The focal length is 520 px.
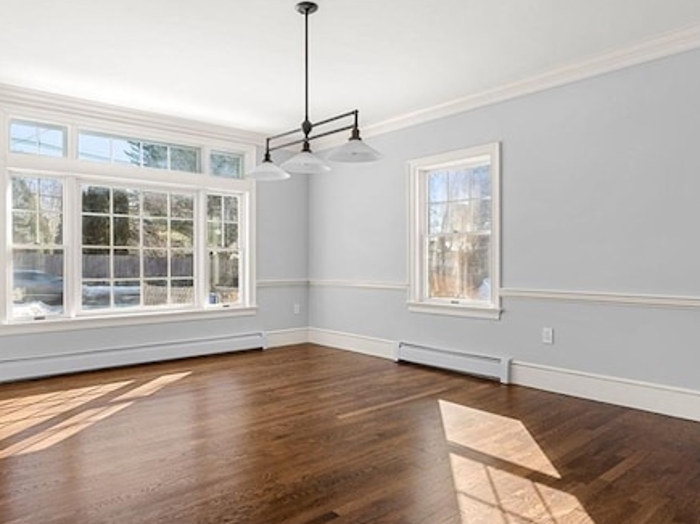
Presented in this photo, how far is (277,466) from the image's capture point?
2.78 m

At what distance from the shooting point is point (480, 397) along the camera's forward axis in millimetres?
4291

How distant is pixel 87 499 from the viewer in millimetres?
2332

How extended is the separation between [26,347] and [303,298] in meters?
3.28

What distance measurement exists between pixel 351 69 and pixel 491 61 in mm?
1098

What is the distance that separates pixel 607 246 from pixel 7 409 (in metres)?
4.72

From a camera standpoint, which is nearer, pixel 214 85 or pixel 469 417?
pixel 469 417

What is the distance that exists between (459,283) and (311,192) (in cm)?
245

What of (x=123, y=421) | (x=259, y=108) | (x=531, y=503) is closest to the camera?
(x=531, y=503)

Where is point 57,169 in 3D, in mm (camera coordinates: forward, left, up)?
(4748, 2789, 879)

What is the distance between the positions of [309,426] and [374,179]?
131 inches

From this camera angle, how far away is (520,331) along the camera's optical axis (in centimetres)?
473

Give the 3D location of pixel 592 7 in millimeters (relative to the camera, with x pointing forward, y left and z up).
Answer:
(3379, -1486, 1573)

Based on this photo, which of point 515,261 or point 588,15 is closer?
point 588,15

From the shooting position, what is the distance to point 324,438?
3251 millimetres

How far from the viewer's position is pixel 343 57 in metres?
4.03

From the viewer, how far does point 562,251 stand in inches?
176

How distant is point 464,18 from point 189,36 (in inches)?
72.8

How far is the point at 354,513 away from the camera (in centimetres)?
230

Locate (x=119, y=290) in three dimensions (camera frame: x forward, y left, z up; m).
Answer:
(5.23, 2.40, -0.29)

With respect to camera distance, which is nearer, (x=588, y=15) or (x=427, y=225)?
(x=588, y=15)

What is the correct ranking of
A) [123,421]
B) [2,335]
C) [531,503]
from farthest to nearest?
1. [2,335]
2. [123,421]
3. [531,503]

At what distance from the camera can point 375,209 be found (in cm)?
601
